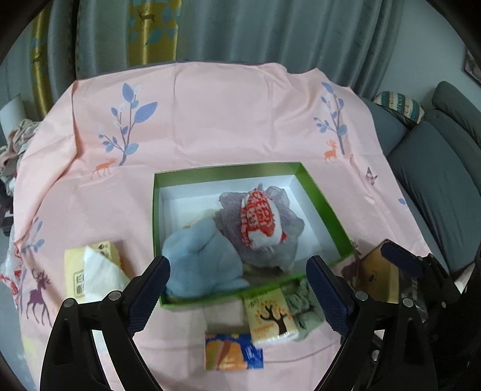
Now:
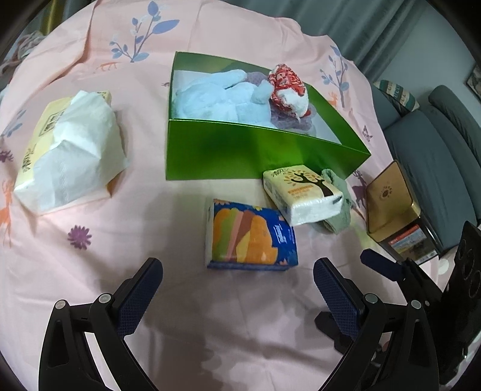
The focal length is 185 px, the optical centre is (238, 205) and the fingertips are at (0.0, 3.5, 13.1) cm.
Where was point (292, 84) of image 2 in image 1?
[261, 226]
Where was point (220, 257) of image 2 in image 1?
[210, 368]
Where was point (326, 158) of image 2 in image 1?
[301, 278]
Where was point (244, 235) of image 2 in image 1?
[224, 357]
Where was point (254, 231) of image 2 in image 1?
[231, 354]
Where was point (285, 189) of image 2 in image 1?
[253, 327]
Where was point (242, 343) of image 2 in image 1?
out of view
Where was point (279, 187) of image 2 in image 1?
[250, 322]
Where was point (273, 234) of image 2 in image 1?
[245, 353]
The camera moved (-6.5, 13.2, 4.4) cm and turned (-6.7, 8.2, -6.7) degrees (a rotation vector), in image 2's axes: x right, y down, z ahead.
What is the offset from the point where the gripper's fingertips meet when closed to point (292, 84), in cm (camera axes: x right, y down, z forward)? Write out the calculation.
Match in image 1: (261, 226)
Lens distortion: too large to triangulate
Depth ≈ 16.6 cm
Right of the camera ≈ 5.9 cm
Down from the camera ≈ -13.3 cm
Offset = (right, down, depth) − fingertips = (5.9, -13.3, 16.6) − (0.0, 3.5, 13.1) = (5.9, -16.8, 3.5) cm
Would closing now pinch that exact spot? no
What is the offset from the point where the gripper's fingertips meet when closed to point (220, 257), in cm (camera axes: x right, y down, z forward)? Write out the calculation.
Match in image 1: (210, 368)
Lens distortion: too large to triangulate
Depth ≈ 12.2 cm
Right of the camera = (x − centre x) × depth / focal length = (220 − 238) × 12.2 / 185 = -1.2 cm
Down from the camera = (y − centre y) × depth / focal length = (257 − 205) × 12.2 / 185 = 3.4 cm
Offset = (right, down, depth) − fingertips = (-1.2, 3.4, 12.2) − (0.0, 3.5, 13.1) = (-1.2, -0.1, -0.9) cm
Would closing now pinch that exact spot? yes
